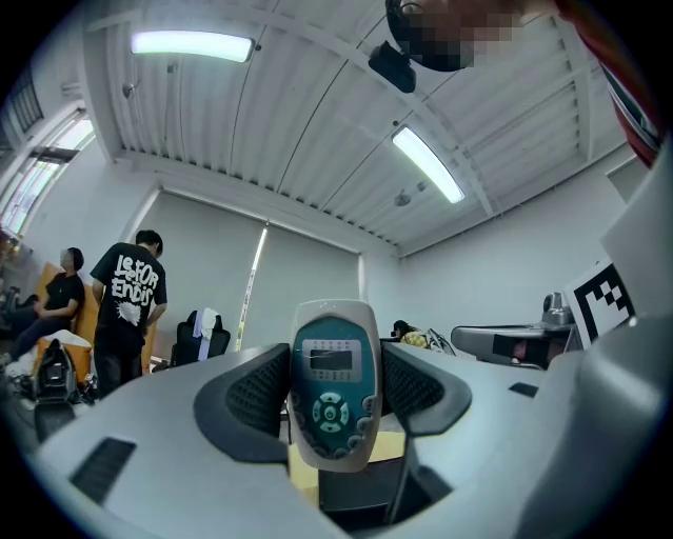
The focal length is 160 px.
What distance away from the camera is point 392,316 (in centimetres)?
317.8

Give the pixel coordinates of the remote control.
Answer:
(334, 384)

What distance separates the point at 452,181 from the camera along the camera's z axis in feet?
4.584

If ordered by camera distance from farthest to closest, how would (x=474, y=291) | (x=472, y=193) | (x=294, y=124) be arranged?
(x=474, y=291)
(x=472, y=193)
(x=294, y=124)

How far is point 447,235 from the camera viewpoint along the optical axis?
2672mm

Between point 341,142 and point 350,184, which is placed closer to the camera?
point 341,142

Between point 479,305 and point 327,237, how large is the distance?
9.664 ft

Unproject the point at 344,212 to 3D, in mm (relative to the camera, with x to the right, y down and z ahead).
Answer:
(142, -968, 2585)

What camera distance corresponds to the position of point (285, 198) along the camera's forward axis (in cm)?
246.0

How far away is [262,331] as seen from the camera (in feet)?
6.737

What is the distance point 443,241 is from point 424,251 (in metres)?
0.494

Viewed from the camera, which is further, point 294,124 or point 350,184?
point 350,184

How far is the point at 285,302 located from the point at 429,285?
289.8 cm

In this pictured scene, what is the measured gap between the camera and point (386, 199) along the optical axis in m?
2.238

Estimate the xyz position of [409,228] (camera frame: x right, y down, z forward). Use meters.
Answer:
(1.344, -0.751, 2.748)

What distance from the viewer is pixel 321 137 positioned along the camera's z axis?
151.3 centimetres

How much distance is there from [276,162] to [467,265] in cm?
362.5

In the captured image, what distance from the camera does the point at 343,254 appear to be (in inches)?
125.01
